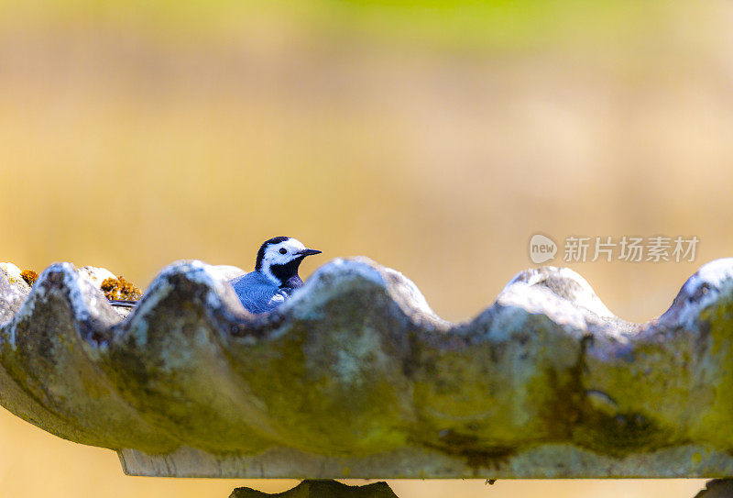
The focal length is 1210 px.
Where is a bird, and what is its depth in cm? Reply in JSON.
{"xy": [272, 274], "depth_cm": 64.0}
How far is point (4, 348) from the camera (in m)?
0.500
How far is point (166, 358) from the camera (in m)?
0.464
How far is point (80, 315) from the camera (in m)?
0.476
